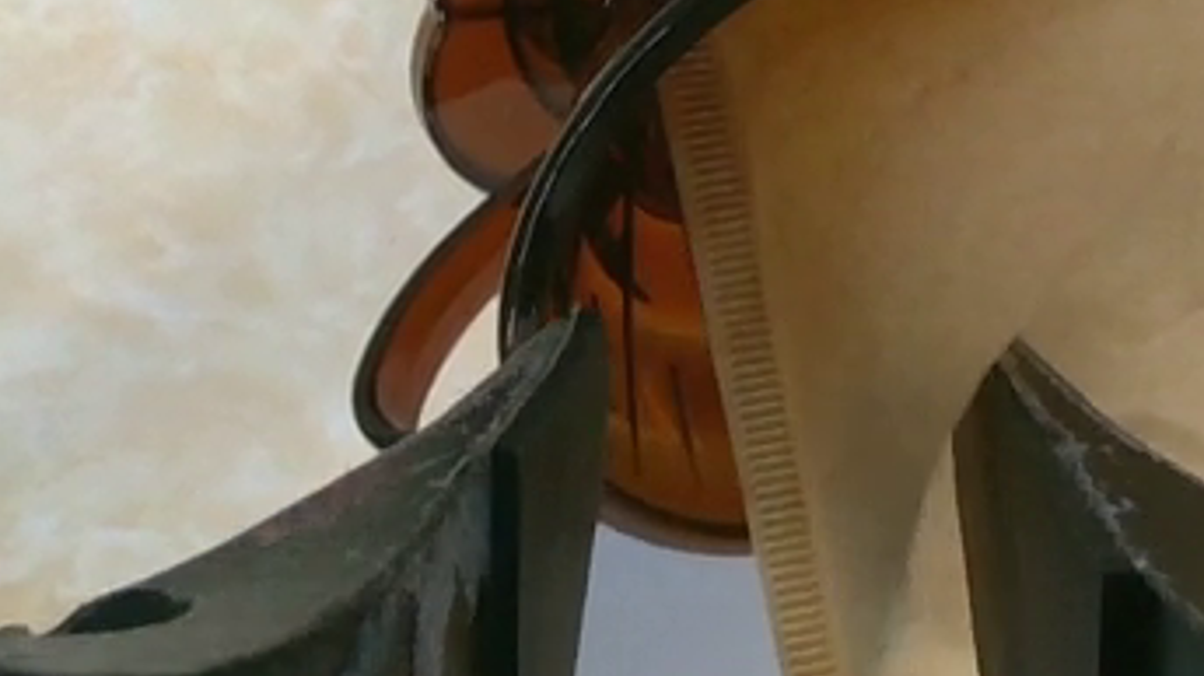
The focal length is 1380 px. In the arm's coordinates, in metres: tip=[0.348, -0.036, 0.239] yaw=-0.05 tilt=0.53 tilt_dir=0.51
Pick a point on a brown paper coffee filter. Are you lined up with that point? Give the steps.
Brown paper coffee filter: pixel (1149, 138)
Where the gripper would land: (777, 351)
Gap right in the image: about 0.032 m
Gap up in the image: about 0.029 m
Image right, in the arm's axes = (cos(yaw), sin(yaw)) = (cos(-0.05), sin(-0.05)) = (0.999, -0.050)
Image up, in the arm's axes = (-sin(yaw), cos(yaw)) = (0.050, 0.999)
Move = gap right * image right + gap up * image up = 0.032 * (0.999, -0.050) + 0.029 * (0.050, 0.999) = (0.033, 0.027) m
New position = tip + move = (0.348, -0.036) + (0.033, 0.027) = (0.381, -0.009) m
Distance to move = sqrt(0.033^2 + 0.027^2) = 0.043 m
Lined up (within 0.02 m)? 0.043 >= 0.02, so no
